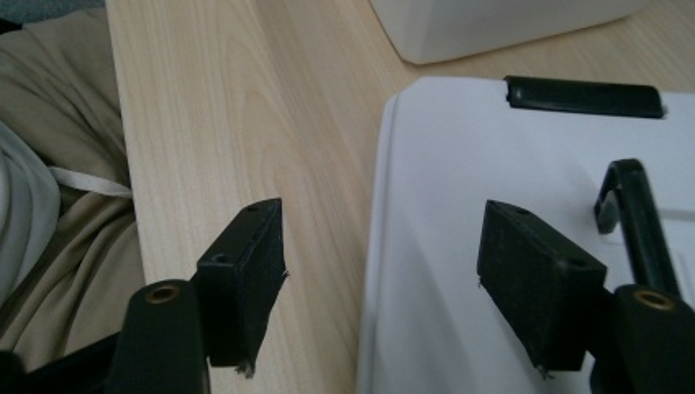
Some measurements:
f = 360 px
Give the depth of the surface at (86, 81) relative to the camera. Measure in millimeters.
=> 289 millimeters
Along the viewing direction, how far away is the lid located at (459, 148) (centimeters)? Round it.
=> 15 centimeters
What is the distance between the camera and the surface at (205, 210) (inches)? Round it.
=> 7 inches
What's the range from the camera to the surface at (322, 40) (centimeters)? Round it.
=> 21 centimeters
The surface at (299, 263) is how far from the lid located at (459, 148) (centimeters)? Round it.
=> 9 centimeters
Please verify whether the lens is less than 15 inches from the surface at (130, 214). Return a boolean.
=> true
